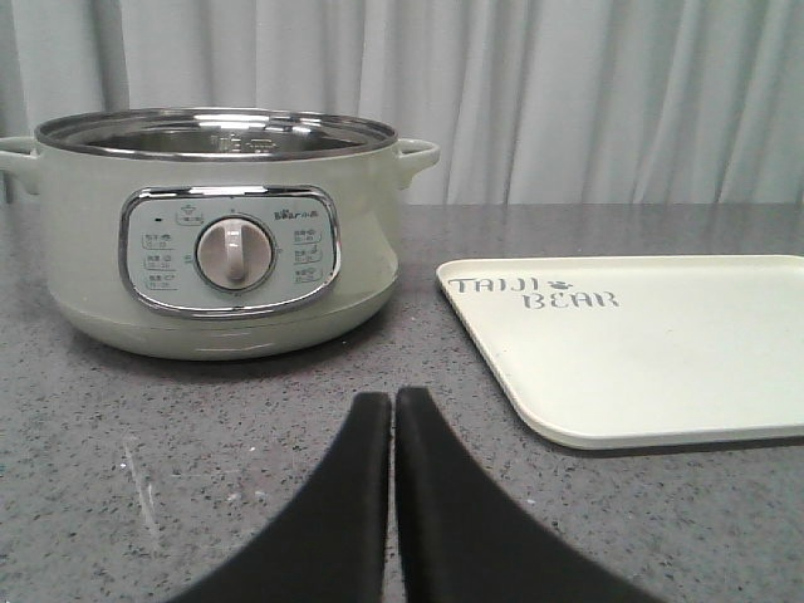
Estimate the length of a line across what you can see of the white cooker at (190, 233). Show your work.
Real size ≈ 22.1 cm
Opposite edges: (44, 233), (397, 233)
Size in the image = 397 - 44 = 353 px
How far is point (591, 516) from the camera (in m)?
0.28
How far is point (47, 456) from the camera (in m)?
0.30
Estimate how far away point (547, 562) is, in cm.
6.4
